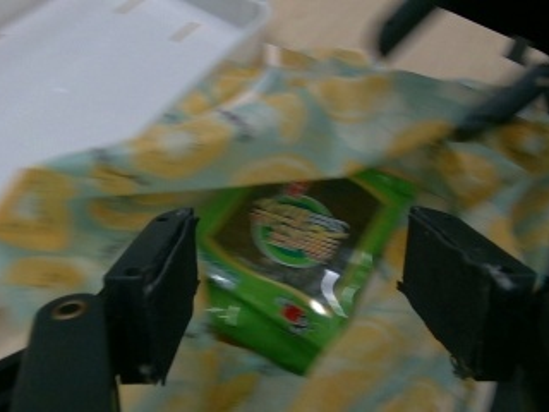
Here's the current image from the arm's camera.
distance between the green snack packet located at <295, 258> and point <132, 88>:
7.7 in.
the green snack packet located at <295, 258> range from camera:
9.0 in.
point <155, 36> farther than point <186, 150> by:
6.6 in.
camera-to-point <431, 174> distance:
9.4 in.
